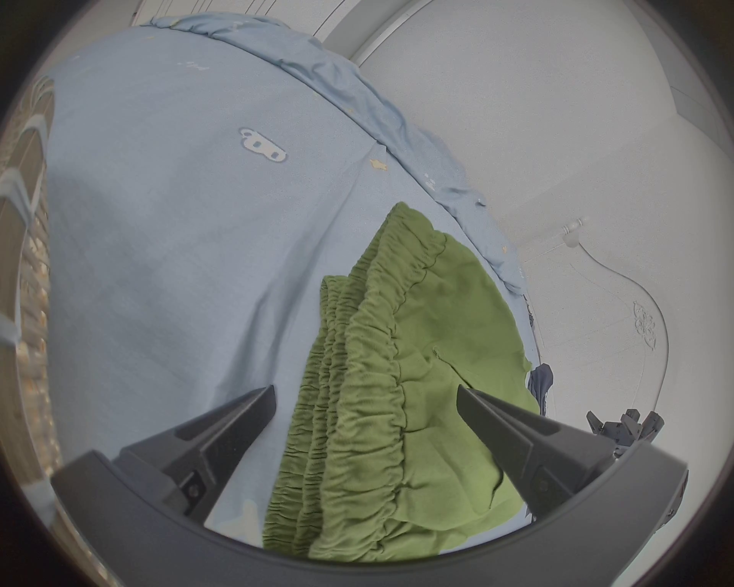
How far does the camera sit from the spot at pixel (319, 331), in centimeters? 10.9 cm.
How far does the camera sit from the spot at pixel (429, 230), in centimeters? 9.7 cm.
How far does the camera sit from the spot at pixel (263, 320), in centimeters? 9.1 cm.
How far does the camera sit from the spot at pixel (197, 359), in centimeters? 6.4 cm.
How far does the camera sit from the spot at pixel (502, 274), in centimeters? 59.6 cm.
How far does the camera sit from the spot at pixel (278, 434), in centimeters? 7.2 cm.
